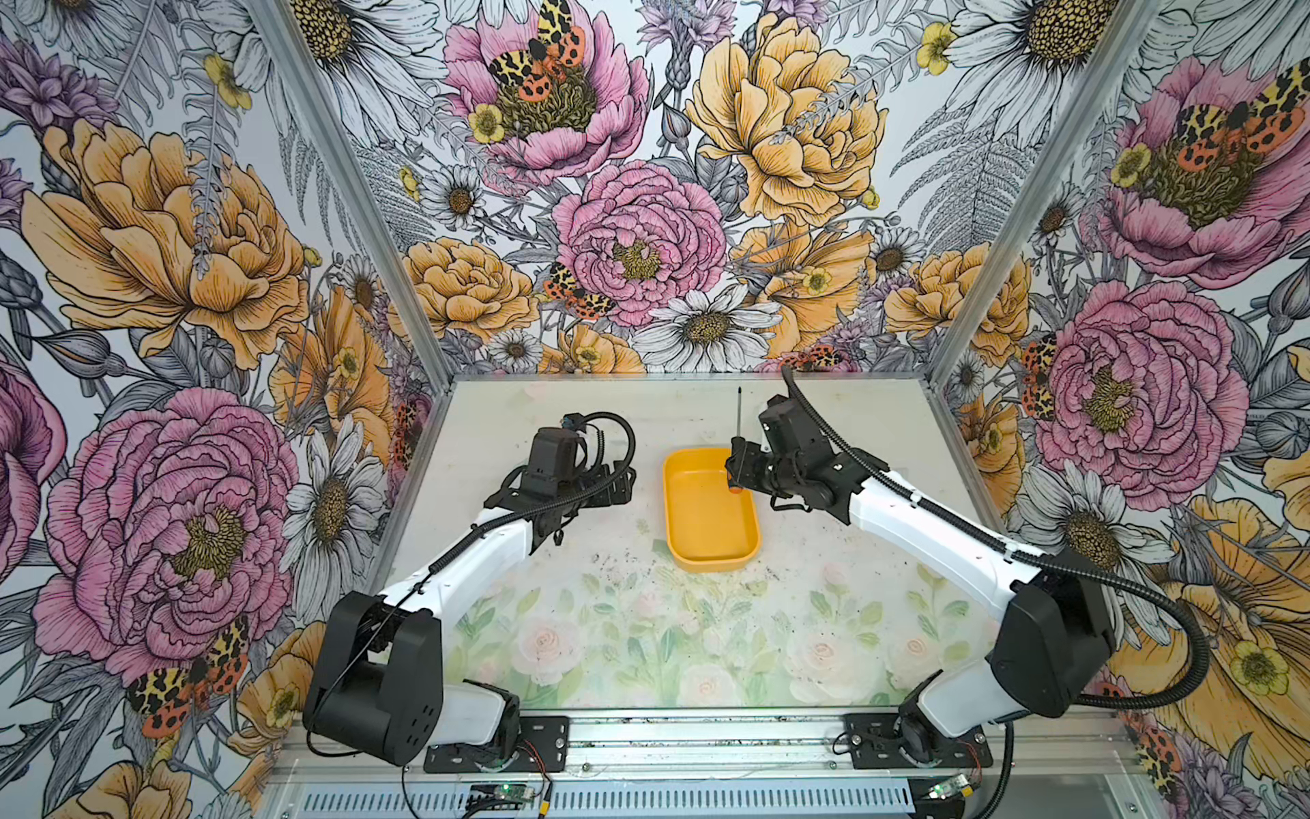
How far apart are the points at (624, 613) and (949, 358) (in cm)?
93.3
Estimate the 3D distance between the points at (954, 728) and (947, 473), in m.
0.579
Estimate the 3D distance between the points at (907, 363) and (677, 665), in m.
0.896
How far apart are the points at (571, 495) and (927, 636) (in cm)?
63.1
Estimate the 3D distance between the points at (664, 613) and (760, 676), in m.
0.183
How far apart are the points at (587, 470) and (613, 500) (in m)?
0.082
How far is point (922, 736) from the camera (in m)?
0.657
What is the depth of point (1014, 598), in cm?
43.7
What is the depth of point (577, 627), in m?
0.865
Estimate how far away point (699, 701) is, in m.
0.796
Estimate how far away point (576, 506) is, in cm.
75.1
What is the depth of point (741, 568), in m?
0.928
